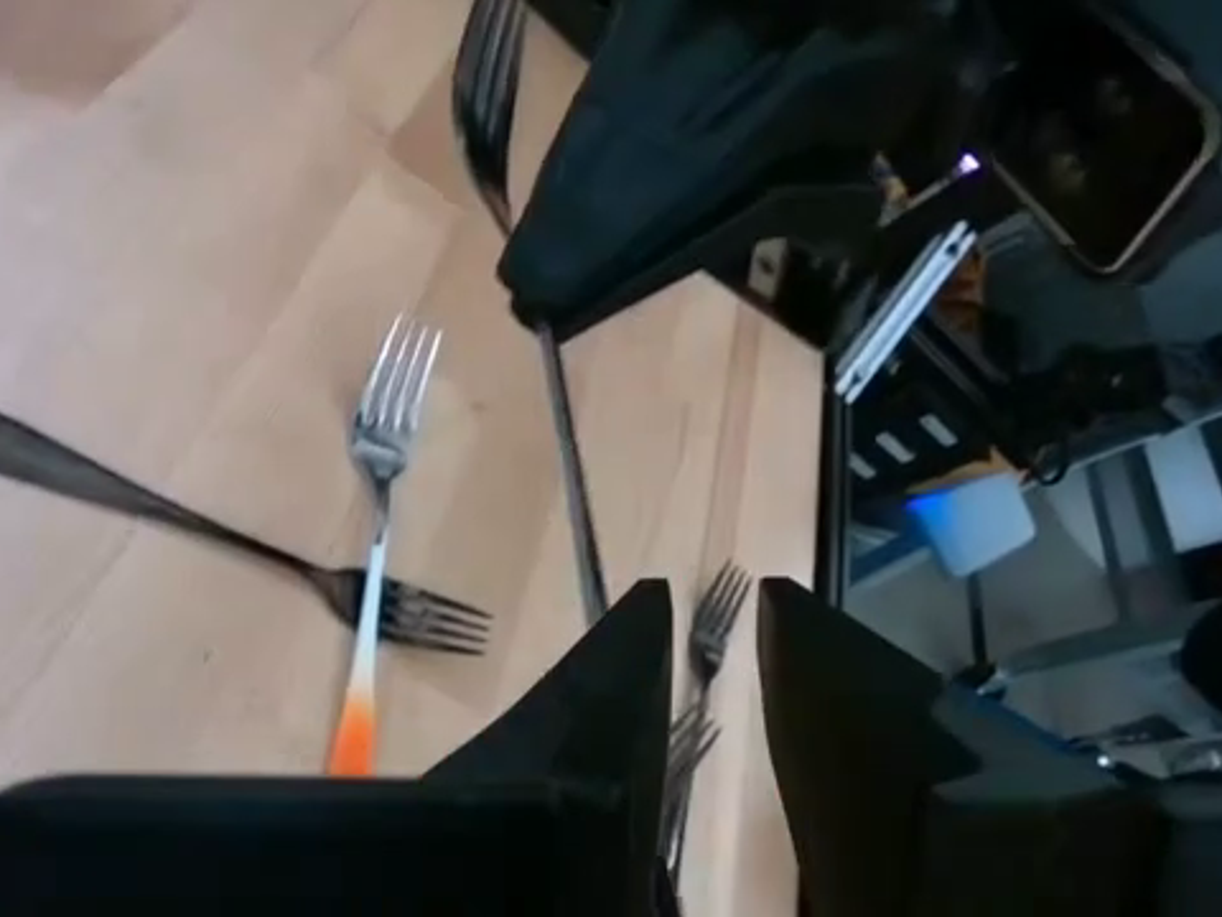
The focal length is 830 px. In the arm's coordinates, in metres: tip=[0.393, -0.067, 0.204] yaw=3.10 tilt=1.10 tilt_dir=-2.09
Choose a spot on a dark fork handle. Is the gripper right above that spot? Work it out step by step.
Dark fork handle: pixel (1, 444)
Going straight down, the gripper lands at: (191, 816)
Gap right in the picture ≈ -0.081 m
Gap up in the picture ≈ 0.095 m
Picture right, in the arm's axes = (cos(yaw), sin(yaw)) = (cos(3.10), sin(3.10)) = (-0.999, 0.042)
Picture up, in the arm's axes = (-sin(yaw), cos(yaw)) = (-0.042, -0.999)
Move = gap right × picture right + gap up × picture up = -0.081 × (-0.999, 0.042) + 0.095 × (-0.042, -0.999) = (0.077, -0.098) m
New position = tip + move = (0.393, -0.067) + (0.077, -0.098) = (0.470, -0.165) m
Length of the move = √(0.077² + (-0.098)²) = 0.125 m
Lined up (within 0.02 m)? 0.125 ≥ 0.02, so no
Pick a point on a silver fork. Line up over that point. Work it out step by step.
Silver fork: pixel (398, 383)
Going straight down, the gripper lands at: (191, 816)
Gap right in the picture ≈ 0.036 m
Gap up in the picture ≈ 0.176 m
Picture right, in the arm's axes = (cos(yaw), sin(yaw)) = (cos(3.10), sin(3.10)) = (-0.999, 0.042)
Picture up, in the arm's axes = (-sin(yaw), cos(yaw)) = (-0.042, -0.999)
Move = gap right × picture right + gap up × picture up = 0.036 × (-0.999, 0.042) + 0.176 × (-0.042, -0.999) = (-0.043, -0.174) m
New position = tip + move = (0.393, -0.067) + (-0.043, -0.174) = (0.350, -0.241) m
Length of the move = √((-0.043)² + (-0.174)²) = 0.179 m
Lined up already (within 0.02 m)? 0.179 ≥ 0.02, so no
